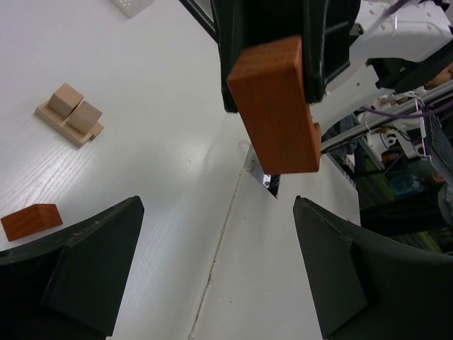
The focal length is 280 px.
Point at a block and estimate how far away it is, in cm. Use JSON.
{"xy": [38, 217], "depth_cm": 31.9}
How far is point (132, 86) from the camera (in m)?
0.529
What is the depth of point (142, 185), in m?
0.464
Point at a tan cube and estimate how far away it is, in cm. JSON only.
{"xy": [65, 99], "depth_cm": 37.8}
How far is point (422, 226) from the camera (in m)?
2.239
